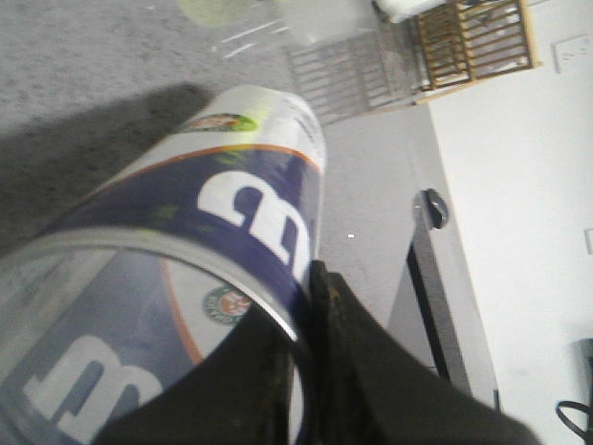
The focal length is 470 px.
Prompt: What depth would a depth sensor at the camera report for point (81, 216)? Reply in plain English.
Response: Looks like 90 mm.

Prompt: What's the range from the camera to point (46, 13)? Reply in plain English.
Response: Looks like 183 mm.

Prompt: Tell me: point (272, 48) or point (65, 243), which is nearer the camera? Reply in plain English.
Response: Point (65, 243) is in front.

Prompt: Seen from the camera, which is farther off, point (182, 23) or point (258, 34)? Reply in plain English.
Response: Probably point (258, 34).

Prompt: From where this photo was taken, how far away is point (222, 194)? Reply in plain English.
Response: It's about 107 mm away.

